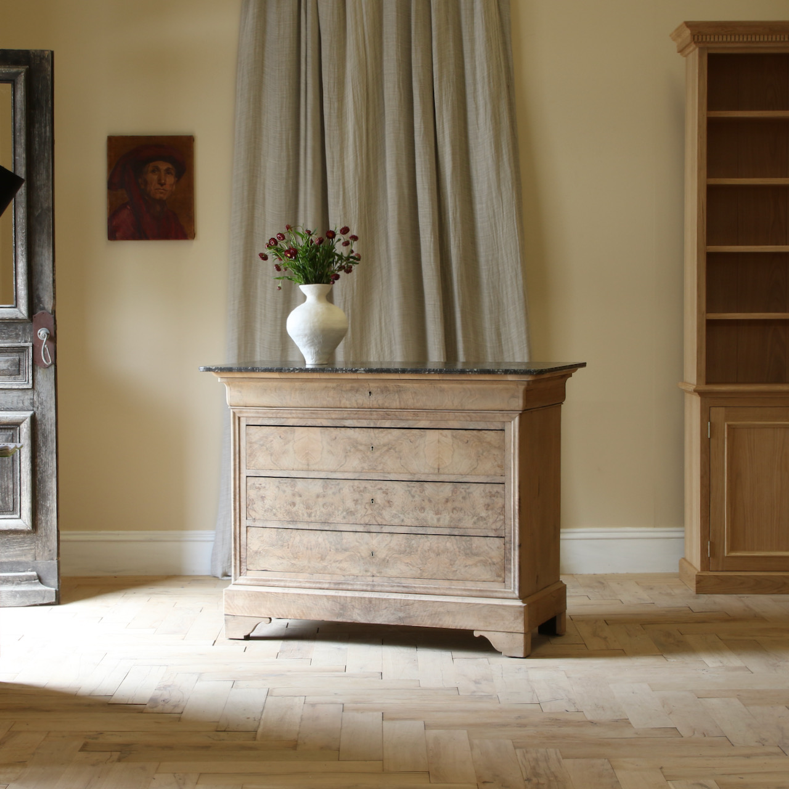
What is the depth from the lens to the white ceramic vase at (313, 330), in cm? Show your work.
Edges: (317, 283), (317, 366)
Physical size across the view ≈ 28.6 cm
Apparent size = 366 - 283 = 83 px
Focal length ≈ 850 px
Depth = focal length * physical size / apparent size = 850 * 28.6 / 83 = 292.9 cm
